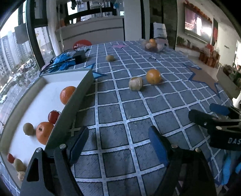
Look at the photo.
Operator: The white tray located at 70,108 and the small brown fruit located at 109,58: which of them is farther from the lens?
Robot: The small brown fruit.
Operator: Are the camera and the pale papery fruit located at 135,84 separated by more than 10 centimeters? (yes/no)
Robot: Yes.
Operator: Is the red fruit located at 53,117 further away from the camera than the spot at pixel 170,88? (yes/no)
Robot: No.
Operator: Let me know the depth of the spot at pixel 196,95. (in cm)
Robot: 16.3 centimeters.
